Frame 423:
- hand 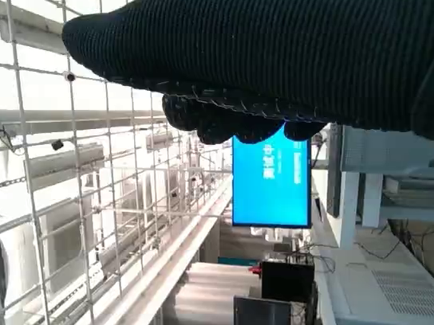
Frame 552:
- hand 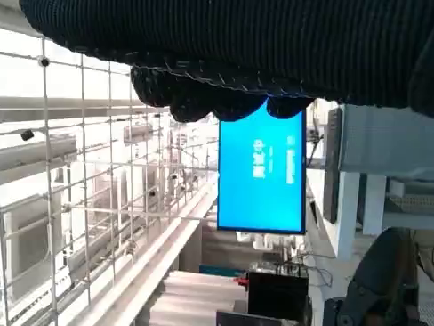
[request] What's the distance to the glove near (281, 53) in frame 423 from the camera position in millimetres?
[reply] 58 millimetres
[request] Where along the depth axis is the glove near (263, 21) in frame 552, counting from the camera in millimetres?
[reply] 57 millimetres
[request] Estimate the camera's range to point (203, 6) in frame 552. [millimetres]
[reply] 59 millimetres
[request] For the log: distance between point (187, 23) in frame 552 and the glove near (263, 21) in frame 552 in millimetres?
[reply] 13 millimetres
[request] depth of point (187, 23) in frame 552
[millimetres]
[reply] 61 millimetres
